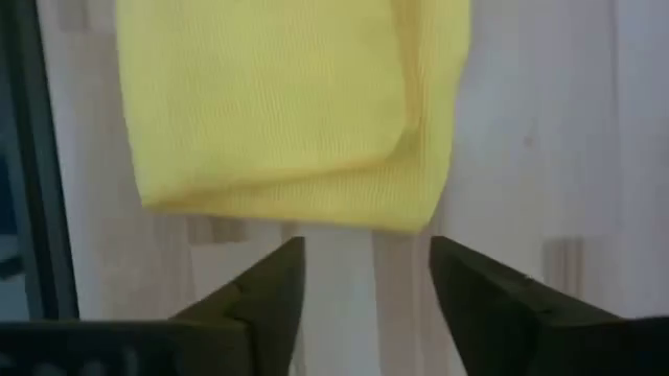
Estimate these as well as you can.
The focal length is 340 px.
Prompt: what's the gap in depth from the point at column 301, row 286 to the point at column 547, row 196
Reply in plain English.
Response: The point at column 547, row 196 is farther by 3.0 in.

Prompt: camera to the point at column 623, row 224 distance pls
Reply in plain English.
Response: Maybe 6.9 in.

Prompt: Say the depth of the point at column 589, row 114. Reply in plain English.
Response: It's about 6.7 in away.

